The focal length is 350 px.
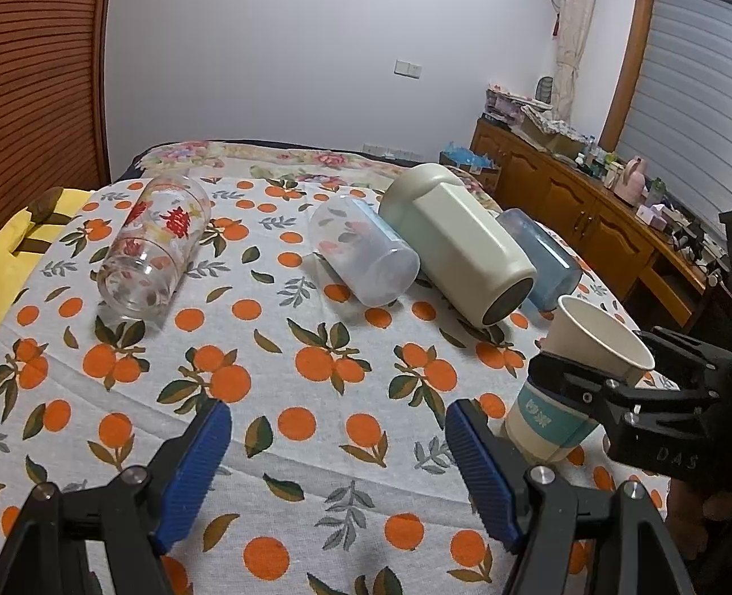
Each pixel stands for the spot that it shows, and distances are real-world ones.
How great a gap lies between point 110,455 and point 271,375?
0.349 feet

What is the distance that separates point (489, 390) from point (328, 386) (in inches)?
4.51

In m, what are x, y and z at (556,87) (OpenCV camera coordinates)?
(1.248, -1.357, 1.698)

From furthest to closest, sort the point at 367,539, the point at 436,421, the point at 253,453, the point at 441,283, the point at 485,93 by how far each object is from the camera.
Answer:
1. the point at 485,93
2. the point at 441,283
3. the point at 436,421
4. the point at 253,453
5. the point at 367,539

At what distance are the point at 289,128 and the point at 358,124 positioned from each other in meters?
0.438

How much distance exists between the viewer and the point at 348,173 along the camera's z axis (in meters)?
1.227

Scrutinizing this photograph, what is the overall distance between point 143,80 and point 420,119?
69.92 inches

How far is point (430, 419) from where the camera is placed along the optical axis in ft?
0.661

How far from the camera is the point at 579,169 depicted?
155.4cm

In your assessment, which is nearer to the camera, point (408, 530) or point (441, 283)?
point (408, 530)

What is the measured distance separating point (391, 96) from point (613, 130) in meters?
1.411

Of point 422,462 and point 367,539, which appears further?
point 422,462

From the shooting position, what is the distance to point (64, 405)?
136mm

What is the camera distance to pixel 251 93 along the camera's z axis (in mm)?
1724

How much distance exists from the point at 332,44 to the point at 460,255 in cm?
202.7

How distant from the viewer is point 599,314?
185 millimetres

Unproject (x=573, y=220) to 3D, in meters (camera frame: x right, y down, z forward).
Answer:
(1.012, -0.380, 1.451)

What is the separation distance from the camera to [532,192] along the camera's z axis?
1.701m

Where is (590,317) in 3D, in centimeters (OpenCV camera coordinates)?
(14.2, 1.1, 18.7)

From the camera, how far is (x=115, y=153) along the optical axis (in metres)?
1.660

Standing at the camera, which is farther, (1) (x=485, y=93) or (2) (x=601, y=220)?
(1) (x=485, y=93)

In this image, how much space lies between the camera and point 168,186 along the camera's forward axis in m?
0.221

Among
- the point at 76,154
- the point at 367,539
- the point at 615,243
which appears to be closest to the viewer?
the point at 367,539
